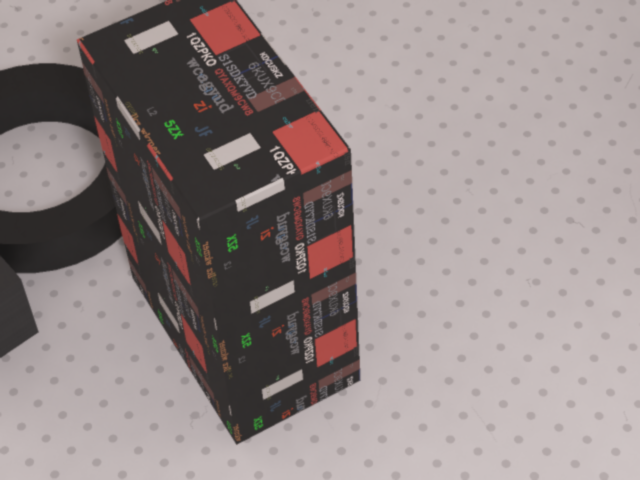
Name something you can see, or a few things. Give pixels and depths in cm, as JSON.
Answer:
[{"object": "box", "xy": [230, 206], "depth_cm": 60.2}]

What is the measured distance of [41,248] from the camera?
779 mm

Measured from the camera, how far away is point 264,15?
34.91 inches

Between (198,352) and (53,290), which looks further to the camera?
(53,290)

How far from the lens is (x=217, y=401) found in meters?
0.728

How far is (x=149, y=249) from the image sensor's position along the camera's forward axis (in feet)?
2.340

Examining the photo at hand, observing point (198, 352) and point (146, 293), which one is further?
point (146, 293)

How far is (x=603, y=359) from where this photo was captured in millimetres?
752

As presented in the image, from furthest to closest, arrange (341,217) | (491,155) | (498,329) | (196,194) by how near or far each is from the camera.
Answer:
(491,155) > (498,329) > (341,217) > (196,194)

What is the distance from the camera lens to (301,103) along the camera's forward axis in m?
0.628

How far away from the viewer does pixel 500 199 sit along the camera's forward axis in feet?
2.651

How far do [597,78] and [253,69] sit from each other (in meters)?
0.271

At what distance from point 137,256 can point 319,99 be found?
0.503 feet

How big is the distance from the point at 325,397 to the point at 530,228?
0.136m

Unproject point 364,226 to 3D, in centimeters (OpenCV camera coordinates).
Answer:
(2.2, -0.7, 80.2)

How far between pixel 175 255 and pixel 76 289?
13.5 cm

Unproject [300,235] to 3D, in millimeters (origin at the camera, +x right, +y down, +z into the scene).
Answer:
(-8, -2, 639)

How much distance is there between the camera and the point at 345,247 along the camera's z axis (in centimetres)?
66.2
